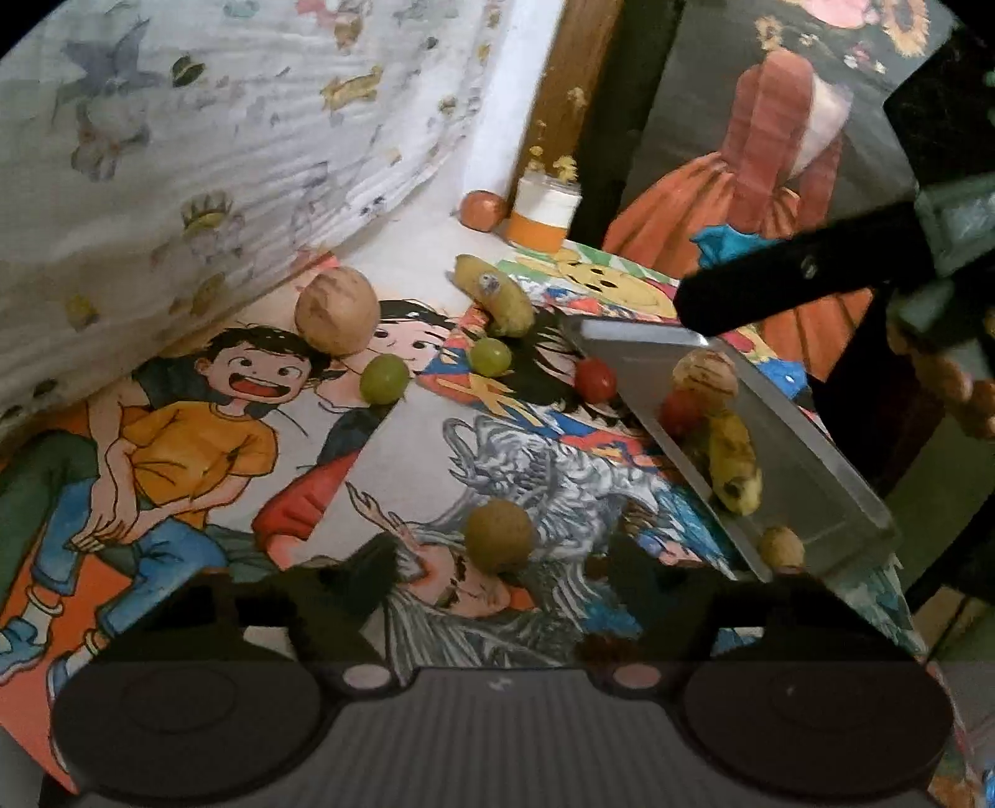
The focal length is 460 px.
Do you know how wide the red tomato is (millimetres)? No need to be exact.
Answer: 28 mm.
Depth of the red fruit near (x=679, y=414) from the viewer (millimetres)? No need to be exact.
Answer: 285 mm.
Quick check: how far is the small brown fruit near (x=780, y=547) from the metal tray near (x=803, y=459) (millimetres)? No need to be exact.
Answer: 160 mm.
Which object has the greater depth, the patterned white cloth or the small brown fruit near (x=780, y=547)?
Answer: The small brown fruit.
